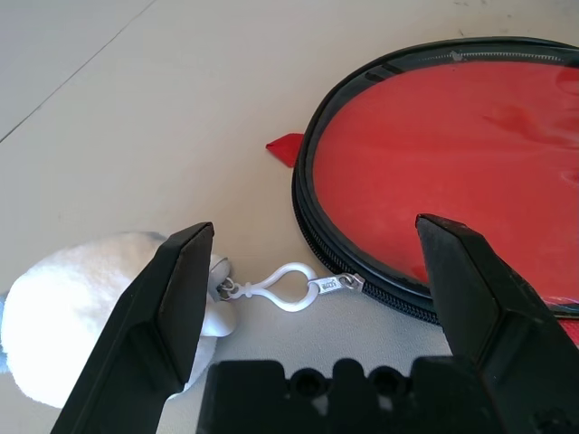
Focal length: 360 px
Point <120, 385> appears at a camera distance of 7.1 cm.
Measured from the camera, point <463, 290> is 9.4 cm away.
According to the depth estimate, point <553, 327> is 7.1 cm from the camera.
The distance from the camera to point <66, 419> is 6.1 cm.
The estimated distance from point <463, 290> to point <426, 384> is 4.1 cm.
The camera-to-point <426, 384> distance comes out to 6.0 cm.
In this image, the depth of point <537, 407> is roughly 7.0 cm.
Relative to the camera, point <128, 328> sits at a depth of 7.6 cm.
